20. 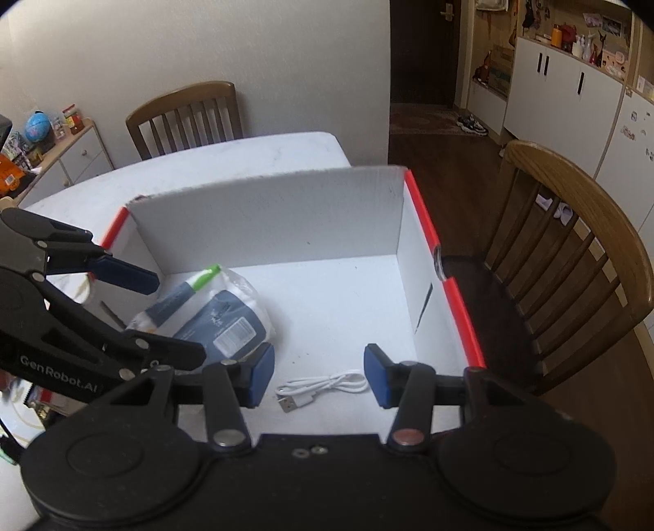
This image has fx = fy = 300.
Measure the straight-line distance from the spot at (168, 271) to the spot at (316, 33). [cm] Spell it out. One hundred four centimetres
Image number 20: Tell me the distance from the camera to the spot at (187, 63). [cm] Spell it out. Eighty-six centimetres
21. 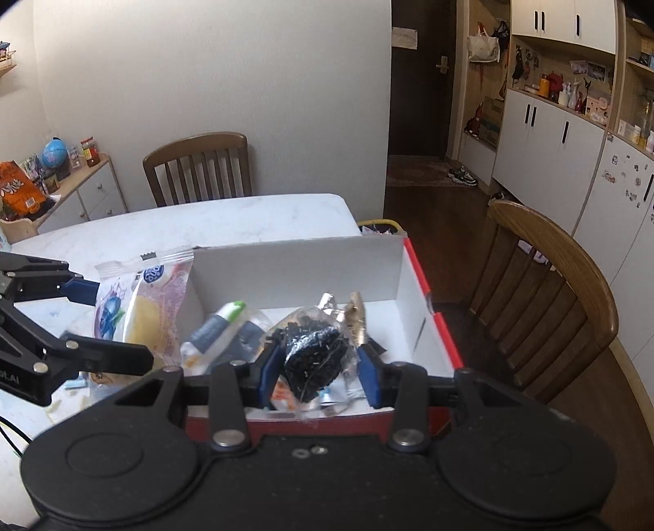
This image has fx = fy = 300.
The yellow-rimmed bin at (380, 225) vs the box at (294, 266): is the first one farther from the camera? Yes
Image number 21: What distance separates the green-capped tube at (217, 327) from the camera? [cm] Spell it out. Thirty centimetres
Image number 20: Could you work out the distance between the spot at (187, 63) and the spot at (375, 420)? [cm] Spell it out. One hundred twenty-six centimetres
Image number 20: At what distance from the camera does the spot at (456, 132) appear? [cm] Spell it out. Two hundred thirteen centimetres
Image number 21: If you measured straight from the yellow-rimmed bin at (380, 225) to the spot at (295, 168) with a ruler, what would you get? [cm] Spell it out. Forty-nine centimetres
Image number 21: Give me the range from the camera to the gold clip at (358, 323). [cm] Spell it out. Thirty-one centimetres
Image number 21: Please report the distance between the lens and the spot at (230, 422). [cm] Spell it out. Six centimetres
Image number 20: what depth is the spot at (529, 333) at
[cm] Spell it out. Fifty-eight centimetres
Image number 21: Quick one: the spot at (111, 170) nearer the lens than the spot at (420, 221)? Yes
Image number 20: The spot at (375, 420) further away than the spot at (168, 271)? No
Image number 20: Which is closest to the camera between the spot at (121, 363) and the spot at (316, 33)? The spot at (121, 363)
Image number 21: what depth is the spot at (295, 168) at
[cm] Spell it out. One hundred twenty-eight centimetres
